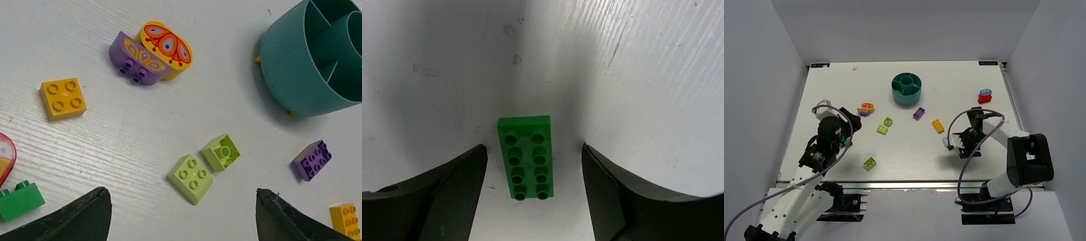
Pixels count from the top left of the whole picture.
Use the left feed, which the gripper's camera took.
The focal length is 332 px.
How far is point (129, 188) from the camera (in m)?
0.335
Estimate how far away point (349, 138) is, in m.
0.538
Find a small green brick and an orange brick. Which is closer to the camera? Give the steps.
Small green brick: pixel (19, 201), depth ≈ 25.6 cm
Orange brick: pixel (63, 97), depth ≈ 29.7 cm
Compare the depths: 25.6 < 29.7
Closer to the camera: small green brick
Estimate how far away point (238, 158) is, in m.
0.412
